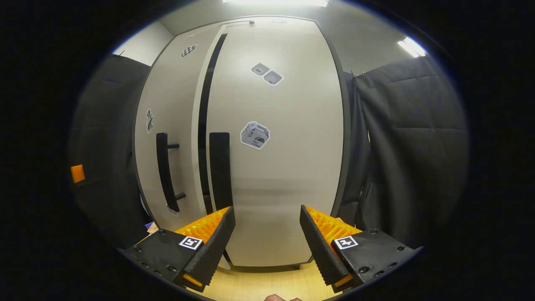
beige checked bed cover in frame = N
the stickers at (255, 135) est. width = 1.7 inches
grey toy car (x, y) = not visible
